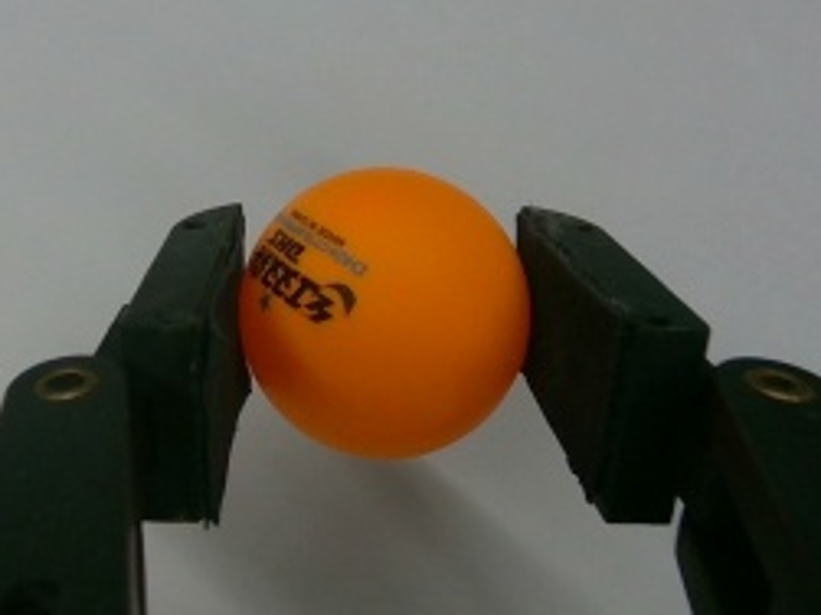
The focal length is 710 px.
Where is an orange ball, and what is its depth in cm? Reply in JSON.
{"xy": [384, 305], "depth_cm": 8.2}
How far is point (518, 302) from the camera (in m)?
0.090
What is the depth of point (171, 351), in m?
0.073
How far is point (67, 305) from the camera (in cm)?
15.2
